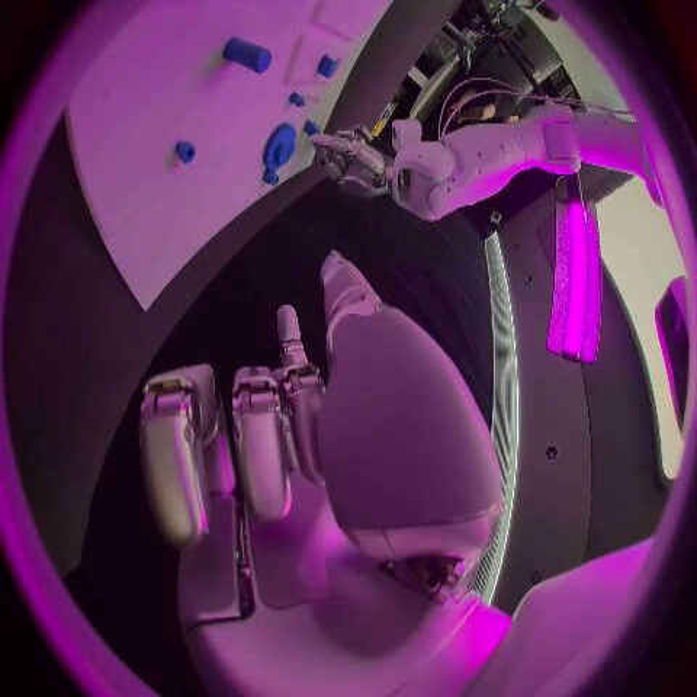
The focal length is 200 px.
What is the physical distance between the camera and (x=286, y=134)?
20.4 cm

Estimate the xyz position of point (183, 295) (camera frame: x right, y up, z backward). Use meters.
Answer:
(-0.249, 0.066, -0.243)

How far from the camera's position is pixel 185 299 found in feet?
0.83

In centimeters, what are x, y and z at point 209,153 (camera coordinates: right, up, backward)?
(-13.2, 15.6, -13.1)

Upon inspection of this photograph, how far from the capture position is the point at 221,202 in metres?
0.20

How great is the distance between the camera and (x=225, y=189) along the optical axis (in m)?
0.19

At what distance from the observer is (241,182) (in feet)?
0.69

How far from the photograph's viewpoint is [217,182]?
0.17 m

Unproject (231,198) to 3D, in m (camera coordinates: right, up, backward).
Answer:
(-0.153, 0.165, -0.215)

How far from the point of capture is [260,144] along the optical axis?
190 millimetres

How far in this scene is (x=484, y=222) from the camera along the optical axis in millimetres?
1939

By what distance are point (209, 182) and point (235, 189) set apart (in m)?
0.06

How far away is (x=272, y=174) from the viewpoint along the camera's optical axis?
0.803ft
